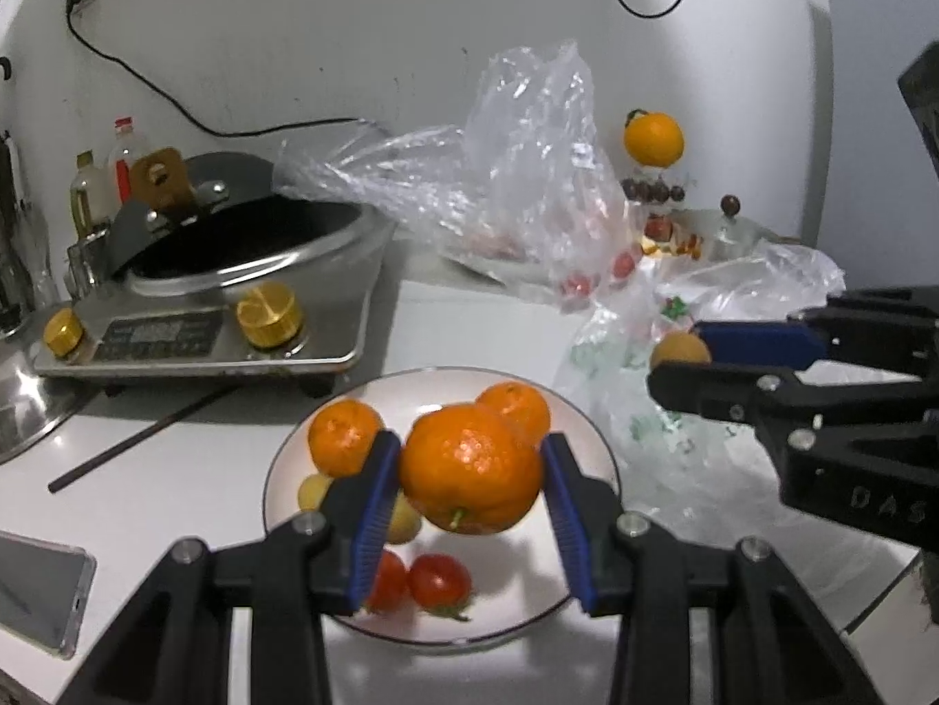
(1) Exceeds 2 cm in width: the large orange mandarin at (471,473)?
Solution: Yes.
(2) Who's farther from the camera here, the white plate or the large orange mandarin at (471,473)?
Solution: The white plate.
(3) Give me the range from the camera to the black chopstick.
Solution: Around 23.4 cm.
